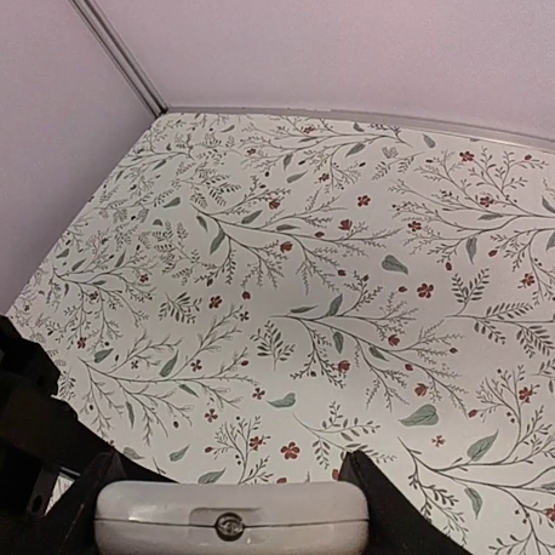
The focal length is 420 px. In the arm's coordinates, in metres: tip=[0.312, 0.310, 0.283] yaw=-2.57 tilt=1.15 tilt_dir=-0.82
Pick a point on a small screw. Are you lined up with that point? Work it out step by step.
Small screw: at (230, 522)
Going straight down, the gripper lands at: (355, 515)
Error right in the image: about 0.010 m, after correcting for the viewing angle (in raw pixels, the point is left of the landing spot)
Error up in the image: about -0.014 m
Image right, in the arm's axes = (cos(yaw), sin(yaw)) = (cos(-2.57), sin(-2.57)) = (-0.841, -0.541)
Image up, in the arm's axes = (-sin(yaw), cos(yaw)) = (0.541, -0.841)
Move = error right * image right + error up * image up = 0.010 * (-0.841, -0.541) + (-0.014) * (0.541, -0.841) = (-0.016, 0.006) m
Target = tip + move = (0.312, 0.310) + (-0.016, 0.006) = (0.296, 0.316) m
Length of the move = sqrt((-0.016)^2 + 0.006^2) = 0.017 m
Lined up (within 0.02 m)? 0.017 < 0.02, so yes
